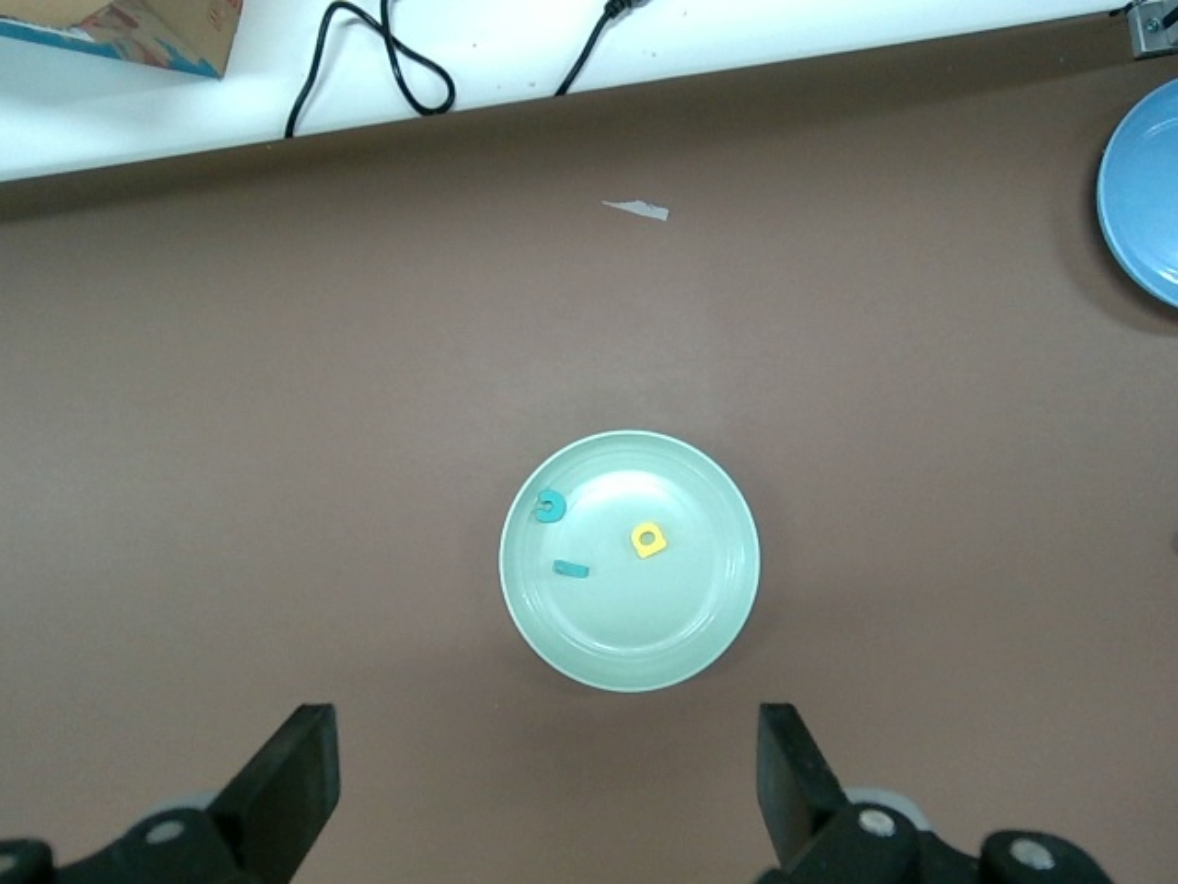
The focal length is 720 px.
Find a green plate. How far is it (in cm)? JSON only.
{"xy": [623, 621], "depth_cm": 55.8}
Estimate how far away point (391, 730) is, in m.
0.57
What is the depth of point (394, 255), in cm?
59.1
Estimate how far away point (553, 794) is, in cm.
56.0
